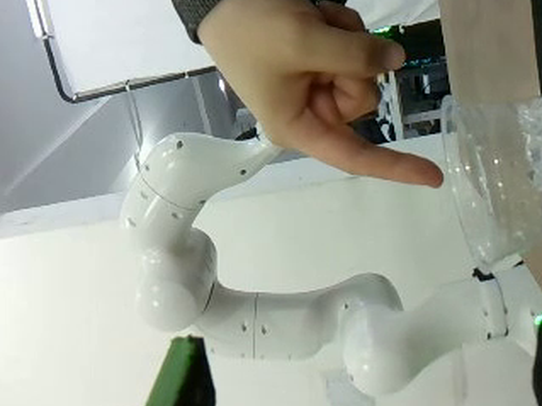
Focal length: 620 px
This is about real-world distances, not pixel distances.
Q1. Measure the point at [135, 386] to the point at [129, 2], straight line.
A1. 60.1 inches

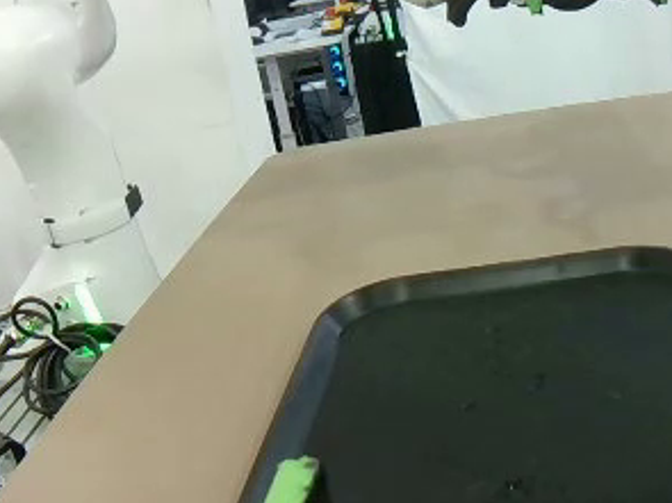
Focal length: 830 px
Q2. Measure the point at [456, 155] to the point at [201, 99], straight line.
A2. 42.3 inches

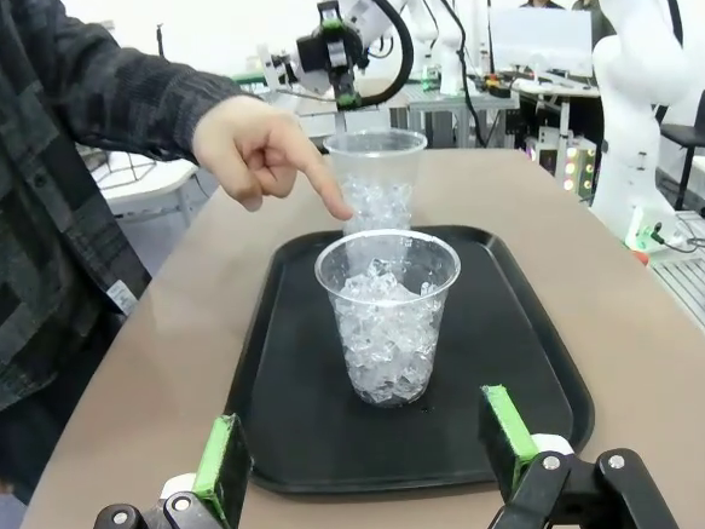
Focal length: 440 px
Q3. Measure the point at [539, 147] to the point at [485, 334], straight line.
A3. 91.2 inches

